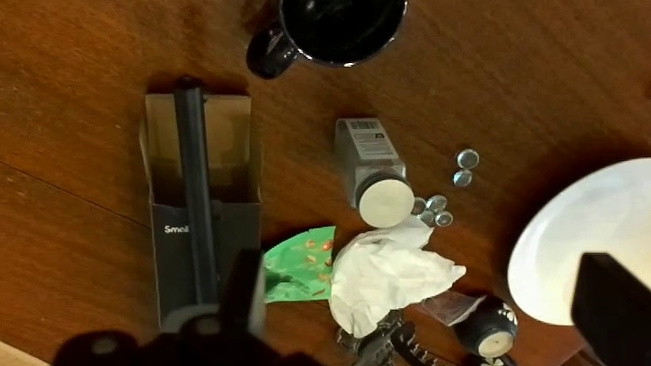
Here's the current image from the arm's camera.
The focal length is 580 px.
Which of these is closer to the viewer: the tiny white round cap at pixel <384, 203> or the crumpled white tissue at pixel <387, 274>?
the tiny white round cap

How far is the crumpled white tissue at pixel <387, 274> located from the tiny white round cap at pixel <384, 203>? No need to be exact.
17 centimeters

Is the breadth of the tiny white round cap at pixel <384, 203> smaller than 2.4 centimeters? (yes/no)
no

